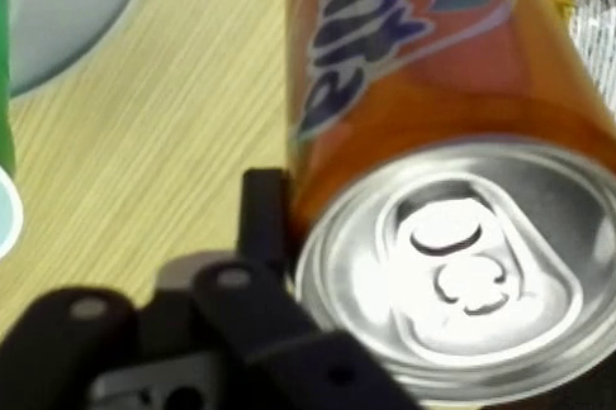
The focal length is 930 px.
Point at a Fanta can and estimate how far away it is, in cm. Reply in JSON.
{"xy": [473, 234], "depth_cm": 14.2}
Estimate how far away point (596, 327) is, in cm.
14.4
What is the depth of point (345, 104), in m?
0.147
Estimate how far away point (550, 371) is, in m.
0.149
